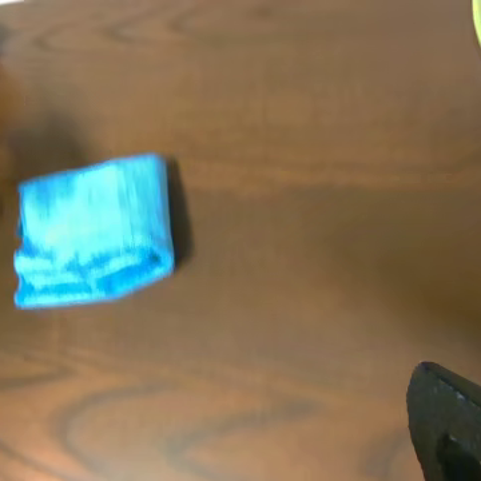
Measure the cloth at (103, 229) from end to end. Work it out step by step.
True size ≈ 13.4 cm
Opposite edges: (23, 239), (168, 222)
Size in pixels = √((168 - 23)² + (239 - 222)²) = 146 px
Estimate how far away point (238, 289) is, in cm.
35.8
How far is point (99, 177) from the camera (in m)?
0.395
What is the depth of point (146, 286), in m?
0.382
